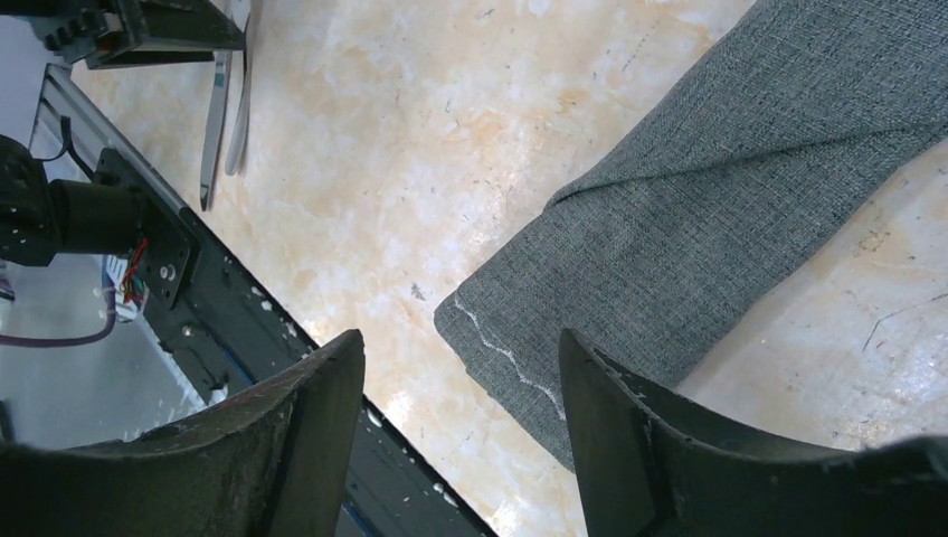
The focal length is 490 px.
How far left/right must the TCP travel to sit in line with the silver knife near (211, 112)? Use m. 0.211 m left
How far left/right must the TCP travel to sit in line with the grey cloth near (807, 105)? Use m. 0.112 m right
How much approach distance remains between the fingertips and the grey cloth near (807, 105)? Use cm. 6.0 cm
